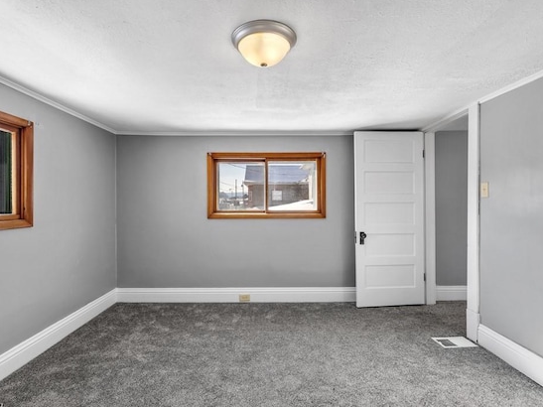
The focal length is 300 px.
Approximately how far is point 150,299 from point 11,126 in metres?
2.53

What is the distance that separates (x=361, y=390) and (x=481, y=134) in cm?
242

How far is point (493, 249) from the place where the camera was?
2.64m

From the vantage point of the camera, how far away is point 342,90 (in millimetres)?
2485

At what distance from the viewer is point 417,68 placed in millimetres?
2086

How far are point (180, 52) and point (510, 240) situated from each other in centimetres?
284

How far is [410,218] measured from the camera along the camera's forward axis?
3.86 m

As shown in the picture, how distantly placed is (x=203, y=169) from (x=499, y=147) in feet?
10.5

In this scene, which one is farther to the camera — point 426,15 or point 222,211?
point 222,211

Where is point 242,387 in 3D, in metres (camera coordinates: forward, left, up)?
(2.13, 0.21, -1.32)

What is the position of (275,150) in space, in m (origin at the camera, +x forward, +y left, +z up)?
(4.06, -0.05, 0.71)

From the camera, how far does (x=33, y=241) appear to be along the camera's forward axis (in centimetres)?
257

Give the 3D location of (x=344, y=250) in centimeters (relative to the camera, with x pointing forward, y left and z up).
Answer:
(409, -99, -64)

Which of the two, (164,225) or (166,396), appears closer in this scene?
(166,396)

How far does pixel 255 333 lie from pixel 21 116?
2841 mm

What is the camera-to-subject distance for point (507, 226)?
2.50 metres

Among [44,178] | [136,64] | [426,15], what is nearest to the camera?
[426,15]

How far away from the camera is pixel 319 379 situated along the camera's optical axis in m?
2.24

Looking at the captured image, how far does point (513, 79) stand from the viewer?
2317 mm

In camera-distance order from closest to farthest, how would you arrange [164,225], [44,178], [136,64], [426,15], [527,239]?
[426,15]
[136,64]
[527,239]
[44,178]
[164,225]

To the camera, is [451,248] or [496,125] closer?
[496,125]

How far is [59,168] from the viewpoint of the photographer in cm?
291

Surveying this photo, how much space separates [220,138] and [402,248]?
2765 mm
